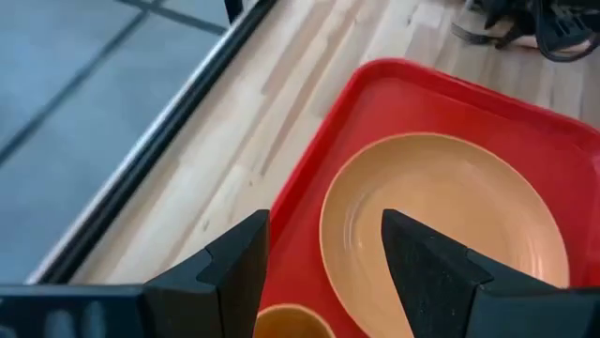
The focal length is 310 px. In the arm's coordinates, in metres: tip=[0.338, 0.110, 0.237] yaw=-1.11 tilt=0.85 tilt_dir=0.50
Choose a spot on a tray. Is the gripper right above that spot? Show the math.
Tray: pixel (400, 98)
Going straight down, the gripper lands at: (323, 300)
Error right in the picture ~ 0.121 m
Error up in the picture ~ 0.268 m
Picture right, in the arm's axes = (cos(yaw), sin(yaw)) = (cos(-1.11), sin(-1.11)) = (0.445, -0.896)
Picture up, in the arm's axes = (-sin(yaw), cos(yaw)) = (0.896, 0.445)
Move = error right * picture right + error up * picture up = 0.121 * (0.445, -0.896) + 0.268 * (0.896, 0.445) = (0.294, 0.011) m
New position = tip + move = (0.338, 0.110) + (0.294, 0.011) = (0.632, 0.121) m
Distance to move = sqrt(0.294**2 + 0.011**2) = 0.294 m
Lined up (within 0.02 m)? 0.294 >= 0.02, so no
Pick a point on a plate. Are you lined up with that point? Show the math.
Plate: pixel (427, 175)
Going straight down, the gripper lands at: (323, 300)
Error right in the picture ~ 0.136 m
Error up in the picture ~ 0.143 m
Picture right, in the arm's axes = (cos(yaw), sin(yaw)) = (cos(-1.11), sin(-1.11)) = (0.445, -0.896)
Picture up, in the arm's axes = (-sin(yaw), cos(yaw)) = (0.896, 0.445)
Move = error right * picture right + error up * picture up = 0.136 * (0.445, -0.896) + 0.143 * (0.896, 0.445) = (0.189, -0.058) m
New position = tip + move = (0.338, 0.110) + (0.189, -0.058) = (0.527, 0.052) m
Distance to move = sqrt(0.189**2 + (-0.058)**2) = 0.198 m
Lined up (within 0.02 m)? 0.198 >= 0.02, so no
